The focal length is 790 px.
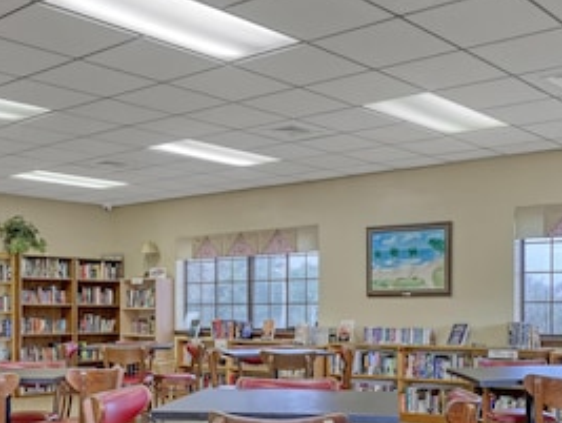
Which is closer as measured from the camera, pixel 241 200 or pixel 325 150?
pixel 325 150

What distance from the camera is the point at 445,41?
16.2 ft

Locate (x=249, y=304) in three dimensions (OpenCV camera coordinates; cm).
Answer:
(-42, 131, 1114)

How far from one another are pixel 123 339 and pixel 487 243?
5949mm

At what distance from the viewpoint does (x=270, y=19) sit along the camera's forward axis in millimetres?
4688

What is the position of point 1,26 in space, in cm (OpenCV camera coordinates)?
(-158, -104, 491)

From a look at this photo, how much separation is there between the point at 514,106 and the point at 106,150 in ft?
13.7

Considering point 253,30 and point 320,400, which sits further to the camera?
point 253,30

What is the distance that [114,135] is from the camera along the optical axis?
7.75 metres

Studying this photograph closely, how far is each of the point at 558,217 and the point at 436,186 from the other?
154 cm

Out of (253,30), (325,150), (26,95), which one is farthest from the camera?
(325,150)

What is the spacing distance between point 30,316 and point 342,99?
723 cm

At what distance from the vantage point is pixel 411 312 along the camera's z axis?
30.1ft

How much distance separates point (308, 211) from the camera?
10.3 meters

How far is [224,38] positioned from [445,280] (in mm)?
4729

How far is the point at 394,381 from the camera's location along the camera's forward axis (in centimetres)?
886

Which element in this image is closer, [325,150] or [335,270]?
[325,150]

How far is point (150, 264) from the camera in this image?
12.3 metres

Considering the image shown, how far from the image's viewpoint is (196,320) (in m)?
11.4

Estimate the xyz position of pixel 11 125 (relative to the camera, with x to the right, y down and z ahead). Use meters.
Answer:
(-2.34, -0.72, 7.40)

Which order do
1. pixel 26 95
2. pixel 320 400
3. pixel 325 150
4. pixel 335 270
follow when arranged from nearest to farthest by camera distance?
pixel 320 400 < pixel 26 95 < pixel 325 150 < pixel 335 270

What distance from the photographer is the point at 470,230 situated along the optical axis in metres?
8.74

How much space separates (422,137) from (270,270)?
3935 mm
